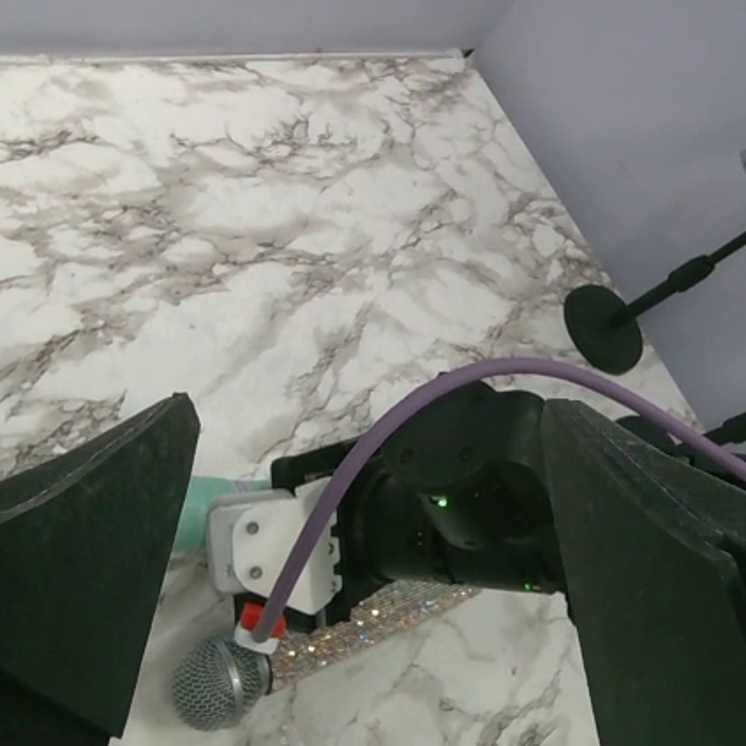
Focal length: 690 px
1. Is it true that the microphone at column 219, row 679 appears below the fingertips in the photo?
yes
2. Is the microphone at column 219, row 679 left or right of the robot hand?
left
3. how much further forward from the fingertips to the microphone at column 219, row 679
13 mm
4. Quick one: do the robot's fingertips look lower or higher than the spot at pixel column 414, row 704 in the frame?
higher
